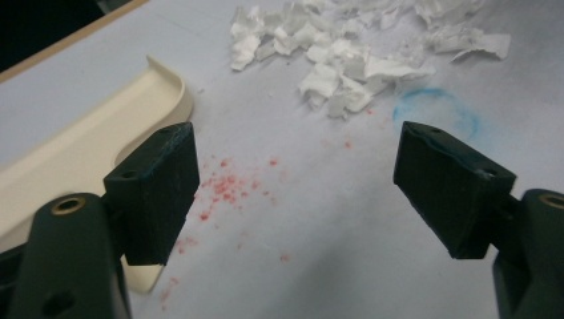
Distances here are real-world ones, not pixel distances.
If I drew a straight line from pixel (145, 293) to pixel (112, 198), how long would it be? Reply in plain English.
A straight line from pixel (145, 293) to pixel (112, 198) would be 3.7 inches long.
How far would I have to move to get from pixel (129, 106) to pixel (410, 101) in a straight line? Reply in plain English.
Between pixel (129, 106) and pixel (410, 101), the distance is 8.6 inches.
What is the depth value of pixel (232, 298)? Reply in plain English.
Pixel (232, 298) appears at a camera distance of 5.3 inches.
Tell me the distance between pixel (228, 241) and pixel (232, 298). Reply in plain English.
The distance of pixel (228, 241) from pixel (232, 298) is about 1.1 inches.
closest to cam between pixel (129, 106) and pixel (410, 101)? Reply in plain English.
Of pixel (129, 106) and pixel (410, 101), the shallower in depth is pixel (410, 101).
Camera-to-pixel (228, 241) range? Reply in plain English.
In camera coordinates, pixel (228, 241) has a depth of 6.0 inches.
